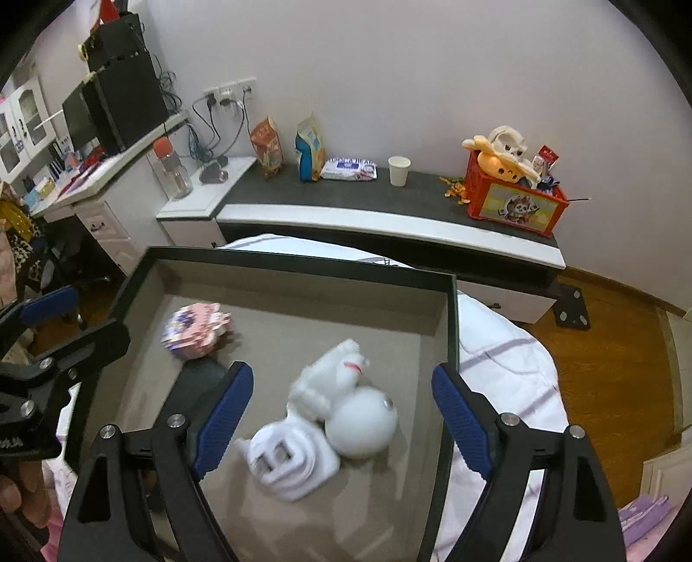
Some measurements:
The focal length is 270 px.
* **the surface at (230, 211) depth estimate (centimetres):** 84
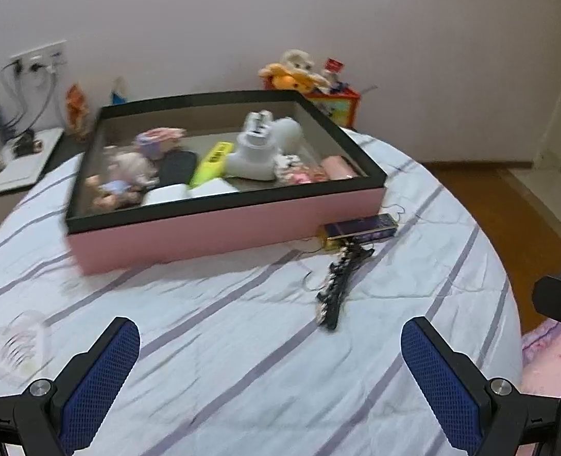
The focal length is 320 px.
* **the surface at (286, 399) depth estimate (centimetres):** 18
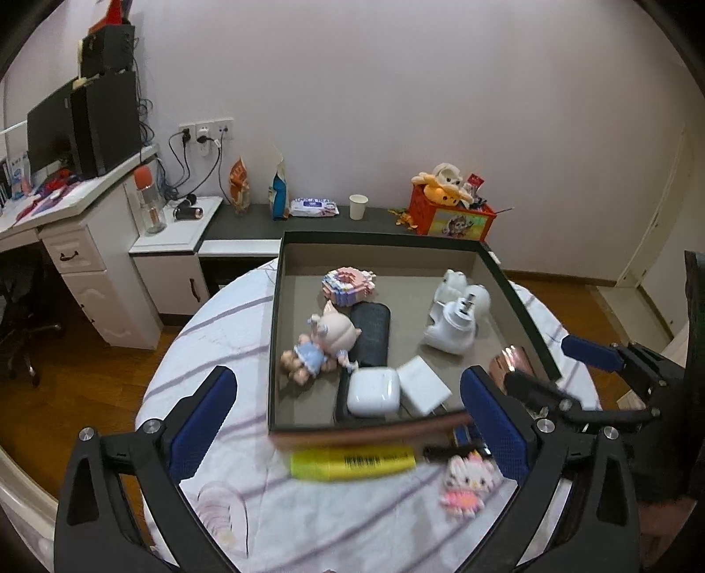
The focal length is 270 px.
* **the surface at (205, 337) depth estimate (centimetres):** 27
